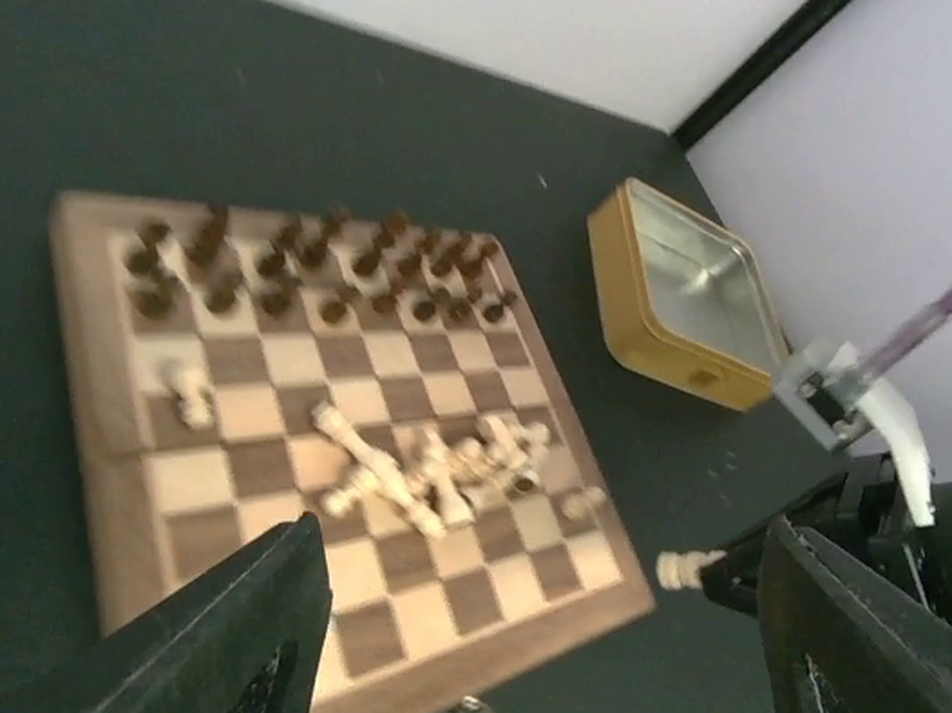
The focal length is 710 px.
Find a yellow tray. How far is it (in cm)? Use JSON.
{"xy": [686, 308], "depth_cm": 72.1}
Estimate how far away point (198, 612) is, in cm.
6.5
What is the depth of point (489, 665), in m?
0.356
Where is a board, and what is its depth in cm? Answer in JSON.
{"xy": [437, 619], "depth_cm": 35.1}
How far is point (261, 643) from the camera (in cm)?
7.5
